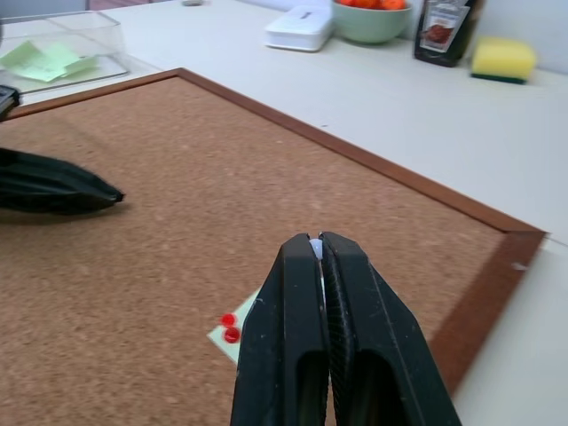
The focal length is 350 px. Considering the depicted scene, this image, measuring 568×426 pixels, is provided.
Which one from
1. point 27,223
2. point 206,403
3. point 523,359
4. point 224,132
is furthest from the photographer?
point 224,132

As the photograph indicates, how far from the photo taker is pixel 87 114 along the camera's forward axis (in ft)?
1.036

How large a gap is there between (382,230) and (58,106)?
0.317 metres

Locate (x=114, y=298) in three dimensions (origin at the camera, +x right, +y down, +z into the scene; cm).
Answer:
(-7.9, 4.1, 16.4)

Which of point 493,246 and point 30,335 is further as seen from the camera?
point 493,246

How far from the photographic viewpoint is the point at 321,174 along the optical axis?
25.3cm

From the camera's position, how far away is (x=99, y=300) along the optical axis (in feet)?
0.534

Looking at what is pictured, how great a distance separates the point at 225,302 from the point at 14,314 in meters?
0.095

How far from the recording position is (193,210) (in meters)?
0.215

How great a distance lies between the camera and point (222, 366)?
0.464 ft

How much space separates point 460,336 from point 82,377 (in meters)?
0.159

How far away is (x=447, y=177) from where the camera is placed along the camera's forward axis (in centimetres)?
27.3

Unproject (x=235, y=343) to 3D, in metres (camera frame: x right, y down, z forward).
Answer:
(-0.019, 0.056, 0.149)

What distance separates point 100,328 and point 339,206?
0.487 feet

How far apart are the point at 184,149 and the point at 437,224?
0.624 ft

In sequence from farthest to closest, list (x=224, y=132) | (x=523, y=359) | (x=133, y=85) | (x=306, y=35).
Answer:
(x=306, y=35) > (x=133, y=85) > (x=224, y=132) > (x=523, y=359)

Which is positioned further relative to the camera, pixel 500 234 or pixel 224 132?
pixel 224 132

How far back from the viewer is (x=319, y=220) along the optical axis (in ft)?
0.701

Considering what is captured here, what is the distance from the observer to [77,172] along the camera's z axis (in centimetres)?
20.4

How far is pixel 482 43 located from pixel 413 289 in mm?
455

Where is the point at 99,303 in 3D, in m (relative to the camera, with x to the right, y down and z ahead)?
(-0.084, 0.043, 0.161)

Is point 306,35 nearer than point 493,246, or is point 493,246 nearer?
point 493,246

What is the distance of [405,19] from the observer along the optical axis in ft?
1.795
